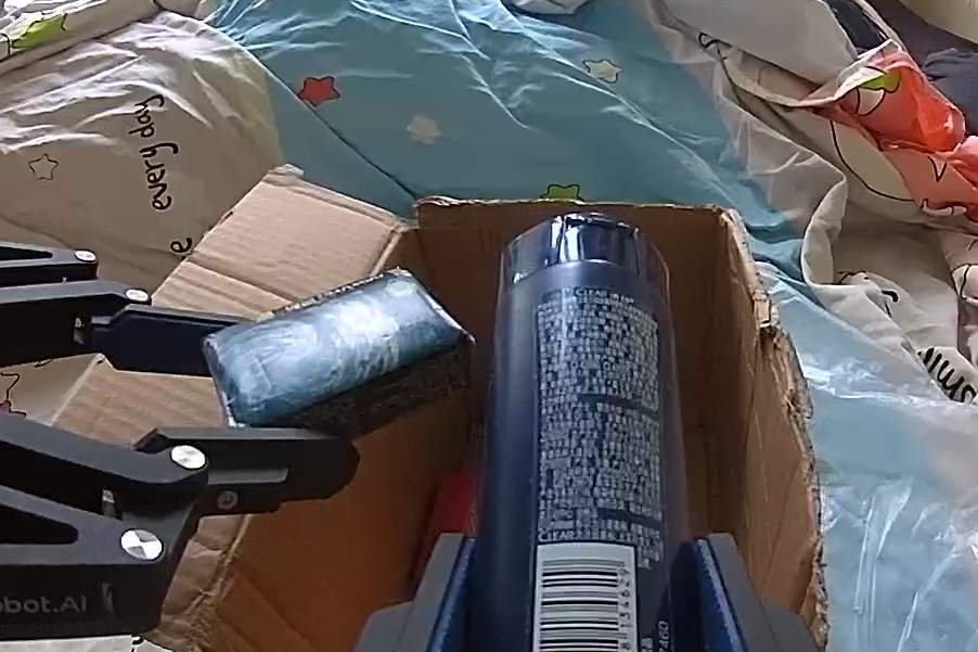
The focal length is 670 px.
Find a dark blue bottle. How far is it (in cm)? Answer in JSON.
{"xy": [575, 467], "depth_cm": 11.2}
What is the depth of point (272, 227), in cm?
27.7
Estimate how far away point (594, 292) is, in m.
0.135
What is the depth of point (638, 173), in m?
0.526
